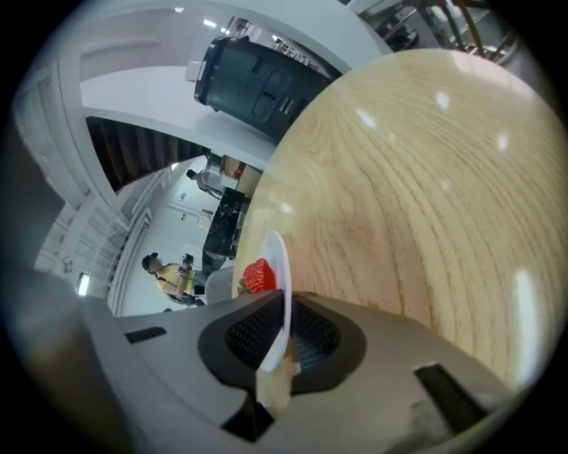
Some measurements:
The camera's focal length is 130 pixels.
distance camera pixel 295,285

Roughly 12.6 cm

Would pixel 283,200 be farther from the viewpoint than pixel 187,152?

No

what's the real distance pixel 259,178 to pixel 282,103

Roughly 55.4 cm

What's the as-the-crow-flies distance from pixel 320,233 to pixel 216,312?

Roughly 9.9 cm

